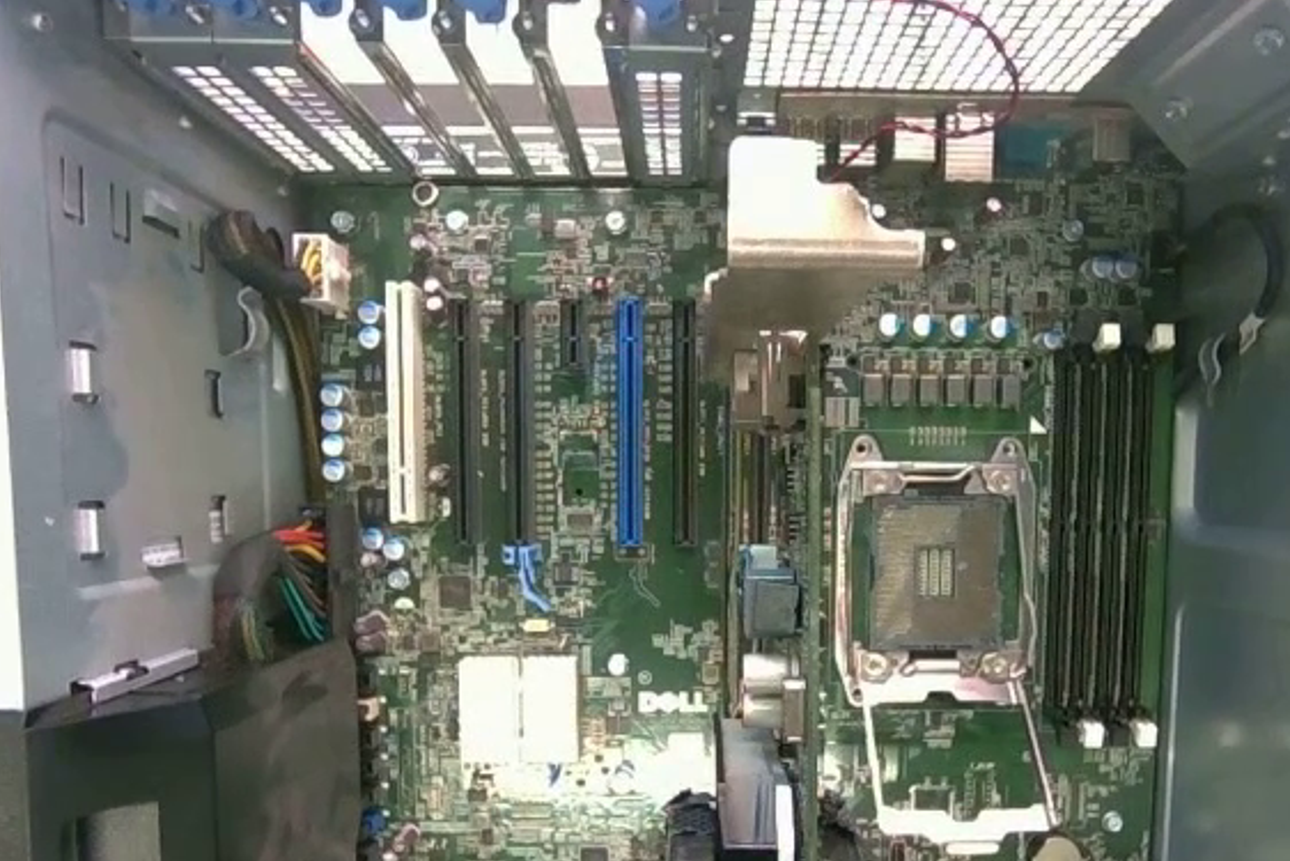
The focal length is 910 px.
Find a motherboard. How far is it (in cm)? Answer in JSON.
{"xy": [556, 683], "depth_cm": 34.1}
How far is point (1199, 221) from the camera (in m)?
0.321
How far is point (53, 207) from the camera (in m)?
0.206
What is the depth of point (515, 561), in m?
0.335
